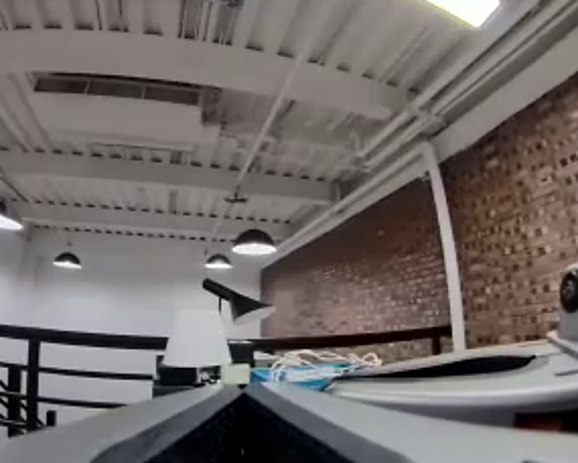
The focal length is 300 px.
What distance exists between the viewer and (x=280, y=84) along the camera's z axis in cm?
204.0

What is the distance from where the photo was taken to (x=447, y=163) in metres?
2.485

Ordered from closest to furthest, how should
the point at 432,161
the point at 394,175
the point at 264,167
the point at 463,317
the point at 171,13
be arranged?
the point at 171,13 < the point at 463,317 < the point at 432,161 < the point at 394,175 < the point at 264,167

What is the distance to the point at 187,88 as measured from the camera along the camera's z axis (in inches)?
83.19

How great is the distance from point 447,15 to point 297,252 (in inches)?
157.22

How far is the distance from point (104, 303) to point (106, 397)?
1.514 m

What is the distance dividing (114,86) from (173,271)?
3.489 meters

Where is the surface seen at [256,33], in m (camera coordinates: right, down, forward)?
(-0.177, -1.343, 1.870)

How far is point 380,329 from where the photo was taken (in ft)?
9.932

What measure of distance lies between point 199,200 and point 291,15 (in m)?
3.004

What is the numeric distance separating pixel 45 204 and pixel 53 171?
5.156 ft

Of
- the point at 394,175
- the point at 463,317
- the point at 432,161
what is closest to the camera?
the point at 463,317

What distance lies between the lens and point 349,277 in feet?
11.846

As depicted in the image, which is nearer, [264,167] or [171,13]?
[171,13]

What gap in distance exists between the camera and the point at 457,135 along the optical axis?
7.804 ft

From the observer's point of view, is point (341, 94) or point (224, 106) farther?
point (224, 106)

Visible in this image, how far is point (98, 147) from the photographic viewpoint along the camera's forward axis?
2834 mm

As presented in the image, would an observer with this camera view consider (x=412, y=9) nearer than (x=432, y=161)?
Yes

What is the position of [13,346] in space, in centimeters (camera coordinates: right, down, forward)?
(-420.0, 182.6, 339.1)

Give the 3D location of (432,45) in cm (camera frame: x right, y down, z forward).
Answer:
(108.4, -132.7, 200.2)

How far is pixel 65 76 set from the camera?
1.766 m

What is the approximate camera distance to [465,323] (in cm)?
217.0

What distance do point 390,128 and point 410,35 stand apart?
0.718 metres
